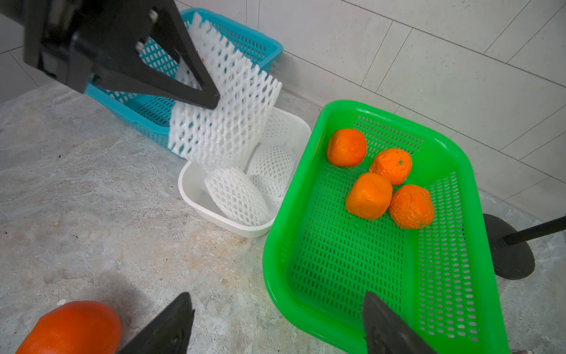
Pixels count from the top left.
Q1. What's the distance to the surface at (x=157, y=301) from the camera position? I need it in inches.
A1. 10.7

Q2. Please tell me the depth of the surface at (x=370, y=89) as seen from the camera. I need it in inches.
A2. 18.5

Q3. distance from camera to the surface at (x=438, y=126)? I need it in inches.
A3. 17.5

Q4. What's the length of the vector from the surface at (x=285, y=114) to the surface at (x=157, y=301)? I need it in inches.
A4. 14.1

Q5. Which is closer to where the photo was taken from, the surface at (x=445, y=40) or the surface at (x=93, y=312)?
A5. surface at (x=93, y=312)

